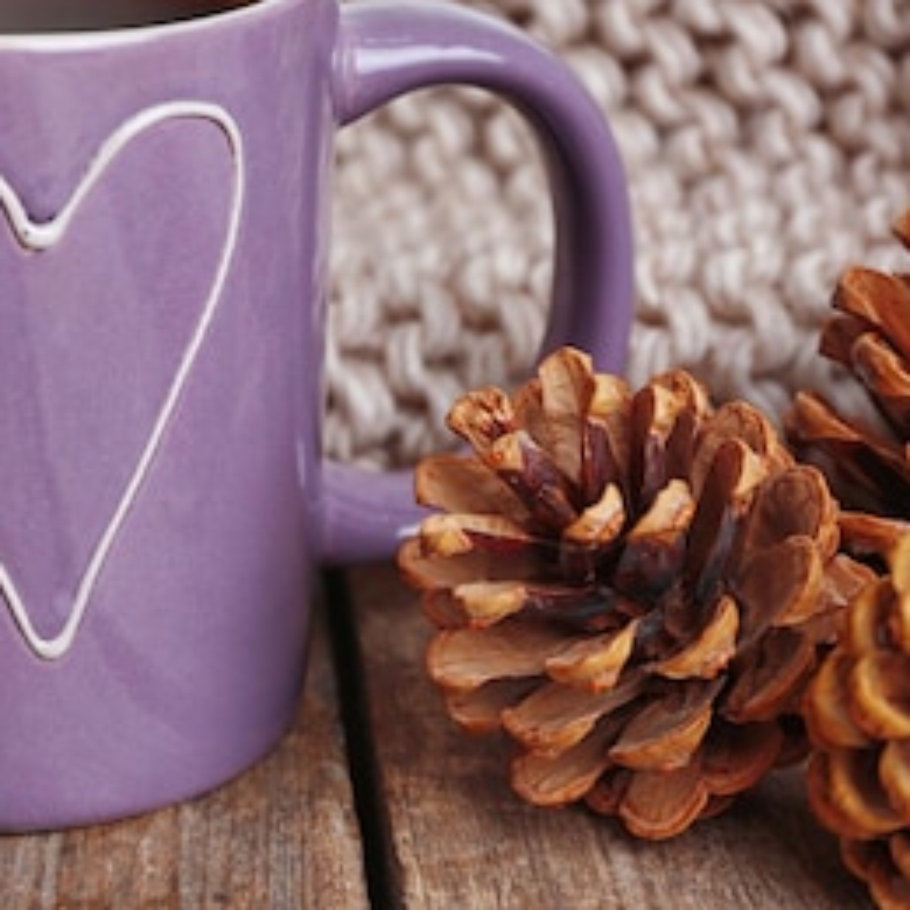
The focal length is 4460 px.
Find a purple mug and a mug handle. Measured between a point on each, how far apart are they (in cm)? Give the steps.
Purple mug: pixel (26, 344), depth ≈ 49.0 cm
Mug handle: pixel (572, 183), depth ≈ 54.0 cm
Difference across the image ≈ 6.8 cm
Depth difference = 54.0 - 49.0 = 5.0 cm
Distance = √(difference across the image² + depth difference²) = √(6.8² + 5.0²) = 8.4 cm
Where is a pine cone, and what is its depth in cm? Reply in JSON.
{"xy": [628, 589], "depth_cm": 50.0}
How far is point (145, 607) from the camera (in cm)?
50.7
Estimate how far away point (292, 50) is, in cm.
50.1
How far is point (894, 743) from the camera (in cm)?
47.6
